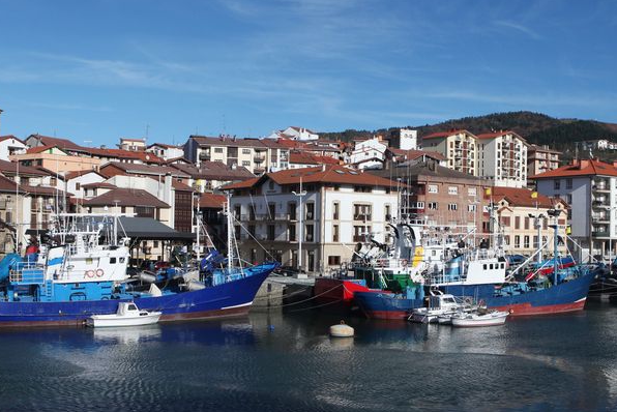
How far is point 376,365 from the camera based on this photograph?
92.1 feet

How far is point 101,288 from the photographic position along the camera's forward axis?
39.7m

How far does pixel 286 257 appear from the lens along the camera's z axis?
61846 millimetres

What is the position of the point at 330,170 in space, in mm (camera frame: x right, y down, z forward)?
(1806, -2836, 61819)

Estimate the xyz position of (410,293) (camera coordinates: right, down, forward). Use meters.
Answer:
(5.57, 4.78, 41.84)

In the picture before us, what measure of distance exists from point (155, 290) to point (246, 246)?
1022 inches

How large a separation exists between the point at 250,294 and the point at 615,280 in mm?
31375

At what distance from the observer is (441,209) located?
67.6 m

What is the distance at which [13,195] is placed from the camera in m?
56.2

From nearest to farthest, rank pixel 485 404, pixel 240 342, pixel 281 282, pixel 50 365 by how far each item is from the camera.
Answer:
pixel 485 404 < pixel 50 365 < pixel 240 342 < pixel 281 282

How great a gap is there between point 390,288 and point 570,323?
10.1 m

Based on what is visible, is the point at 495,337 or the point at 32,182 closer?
the point at 495,337

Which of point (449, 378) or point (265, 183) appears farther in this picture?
point (265, 183)

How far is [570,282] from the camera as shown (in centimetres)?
4452

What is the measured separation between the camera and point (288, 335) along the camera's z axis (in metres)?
36.0

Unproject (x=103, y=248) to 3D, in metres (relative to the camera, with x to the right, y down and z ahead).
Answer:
(-10.39, 2.20, 40.02)

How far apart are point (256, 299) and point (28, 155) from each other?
36970mm

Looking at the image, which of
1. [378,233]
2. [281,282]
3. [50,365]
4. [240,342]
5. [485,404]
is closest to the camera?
[485,404]

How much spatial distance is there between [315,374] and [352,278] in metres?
19.6

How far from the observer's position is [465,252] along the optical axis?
1767 inches

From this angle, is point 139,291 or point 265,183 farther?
point 265,183

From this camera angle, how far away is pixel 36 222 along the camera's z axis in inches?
2278

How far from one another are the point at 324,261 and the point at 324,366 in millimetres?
30529
